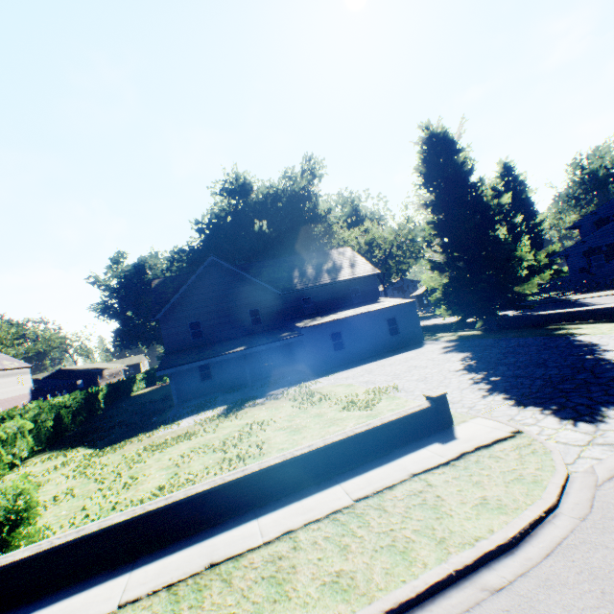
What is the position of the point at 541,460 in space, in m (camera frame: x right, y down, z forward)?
(4.32, 2.83, 5.65)

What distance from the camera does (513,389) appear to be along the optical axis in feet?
32.0

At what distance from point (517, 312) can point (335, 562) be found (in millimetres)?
31975

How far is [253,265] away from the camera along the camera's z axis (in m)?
32.2

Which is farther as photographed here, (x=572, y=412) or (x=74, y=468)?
(x=74, y=468)

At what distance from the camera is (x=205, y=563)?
200 inches

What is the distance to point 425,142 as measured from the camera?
74.2ft

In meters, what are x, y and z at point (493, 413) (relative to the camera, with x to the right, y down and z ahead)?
(5.10, 2.90, 8.39)

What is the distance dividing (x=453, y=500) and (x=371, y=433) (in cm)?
247

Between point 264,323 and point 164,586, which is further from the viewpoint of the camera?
point 264,323

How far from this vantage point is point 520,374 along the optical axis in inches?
436

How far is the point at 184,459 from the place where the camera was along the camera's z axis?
10727mm

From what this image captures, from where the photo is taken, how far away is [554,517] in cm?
442

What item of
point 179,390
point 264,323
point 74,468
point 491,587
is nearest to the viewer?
point 491,587

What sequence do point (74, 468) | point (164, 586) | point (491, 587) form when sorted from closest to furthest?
point (491, 587) → point (164, 586) → point (74, 468)

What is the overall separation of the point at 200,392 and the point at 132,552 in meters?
20.1

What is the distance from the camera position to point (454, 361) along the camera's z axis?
15.6 metres

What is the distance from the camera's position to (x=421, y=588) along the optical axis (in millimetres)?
3736

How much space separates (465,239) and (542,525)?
20.6m

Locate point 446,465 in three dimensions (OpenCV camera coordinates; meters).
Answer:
(2.84, 3.23, 6.24)

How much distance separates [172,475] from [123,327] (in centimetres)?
7208

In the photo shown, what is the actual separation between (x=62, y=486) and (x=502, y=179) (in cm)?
7254

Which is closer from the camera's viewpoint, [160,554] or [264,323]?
[160,554]
